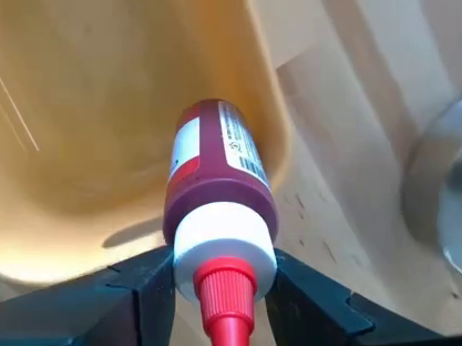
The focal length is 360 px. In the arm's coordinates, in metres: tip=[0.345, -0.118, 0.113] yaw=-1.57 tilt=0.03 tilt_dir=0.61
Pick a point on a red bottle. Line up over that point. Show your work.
Red bottle: pixel (221, 223)
Where the gripper would land: (223, 261)
Error right in the picture ≈ -0.002 m
Error up in the picture ≈ 0.019 m
Picture right, in the arm's axes = (cos(yaw), sin(yaw)) = (cos(-1.57), sin(-1.57)) = (0.001, -1.000)
Picture up, in the arm's axes = (-sin(yaw), cos(yaw)) = (1.000, 0.001)
Move = error right × picture right + error up × picture up = -0.002 × (0.001, -1.000) + 0.019 × (1.000, 0.001) = (0.019, 0.002) m
Goal = tip + move = (0.345, -0.118) + (0.019, 0.002) = (0.364, -0.116) m
Distance to move = √(0.019² + 0.002²) = 0.019 m
Lined up before the move (within 0.02 m)? 0.019 < 0.02, so yes
